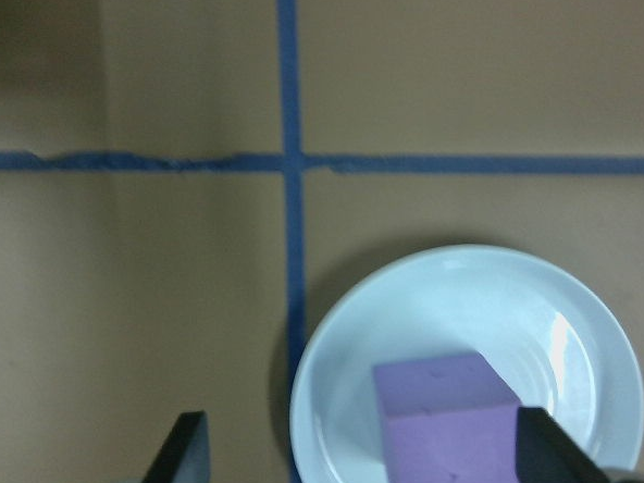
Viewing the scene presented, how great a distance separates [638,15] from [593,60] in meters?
0.032

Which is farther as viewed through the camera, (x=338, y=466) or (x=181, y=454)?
(x=338, y=466)

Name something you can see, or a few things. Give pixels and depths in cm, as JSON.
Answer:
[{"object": "pale blue plate", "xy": [449, 301], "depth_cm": 27.5}, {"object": "purple block", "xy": [449, 422], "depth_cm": 22.7}, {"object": "light blue plate", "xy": [580, 301], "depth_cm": 27.1}]

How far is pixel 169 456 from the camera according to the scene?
0.120 m

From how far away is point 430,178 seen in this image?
0.271m

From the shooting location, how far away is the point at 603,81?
264 millimetres

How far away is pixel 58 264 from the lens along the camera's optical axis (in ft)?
0.904

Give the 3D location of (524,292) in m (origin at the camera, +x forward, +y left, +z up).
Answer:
(0.274, -0.110, -0.028)

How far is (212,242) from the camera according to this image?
27.4 cm

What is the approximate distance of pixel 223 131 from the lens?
26.5 cm

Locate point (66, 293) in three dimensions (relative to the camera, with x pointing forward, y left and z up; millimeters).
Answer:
(278, 141, -29)

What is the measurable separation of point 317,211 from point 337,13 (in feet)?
0.337

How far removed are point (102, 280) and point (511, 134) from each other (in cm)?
23.5

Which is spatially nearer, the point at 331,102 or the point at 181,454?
the point at 181,454

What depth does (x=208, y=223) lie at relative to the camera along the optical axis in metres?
0.273

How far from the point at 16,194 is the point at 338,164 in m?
0.174

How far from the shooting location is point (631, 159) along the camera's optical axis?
0.270 metres
